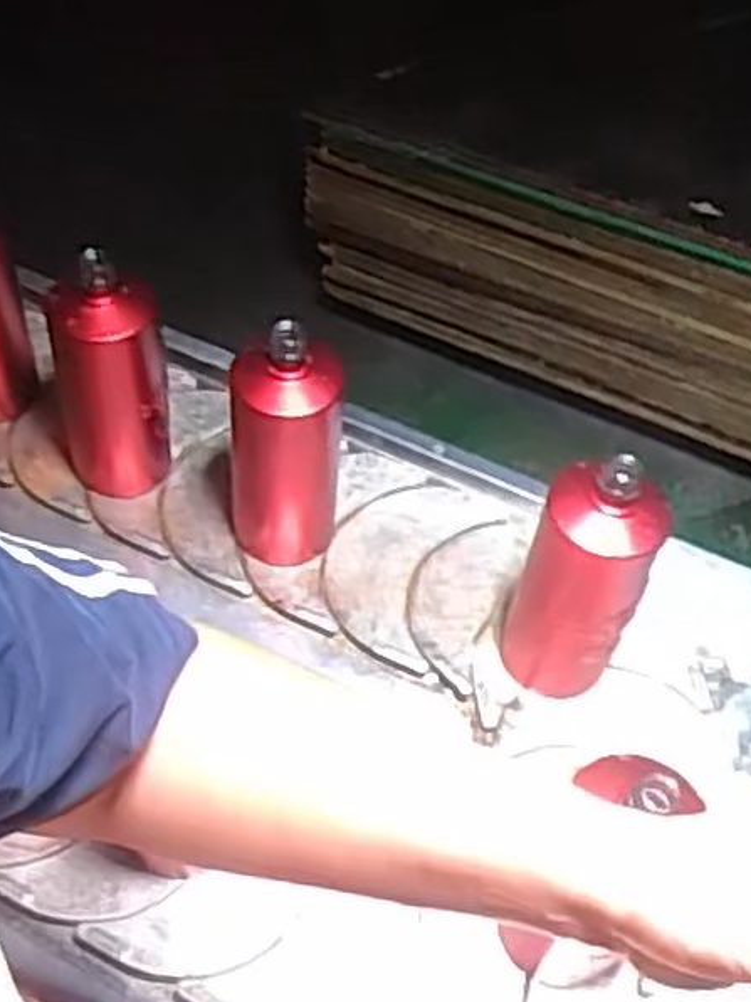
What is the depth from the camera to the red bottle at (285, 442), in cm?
89.0
